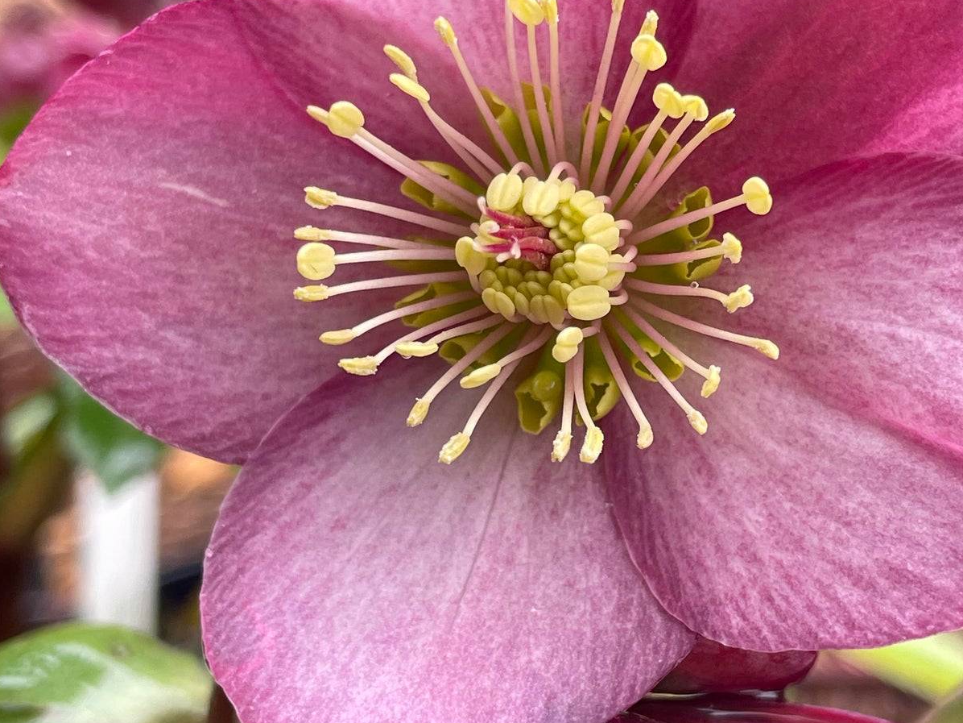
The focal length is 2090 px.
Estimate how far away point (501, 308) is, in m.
0.142
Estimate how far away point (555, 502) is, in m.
0.134
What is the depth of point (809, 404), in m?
0.131
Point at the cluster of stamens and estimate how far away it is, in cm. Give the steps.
Location: (542, 239)
Edges: (309, 188), (774, 351)
Apparent span = √((774 - 309)² + (351 - 188)²) = 493 px
Actual span ≈ 3.4 cm
Depth = focal length × actual span / apparent span = 2090 × 3.4 / 493 = 14.4 cm
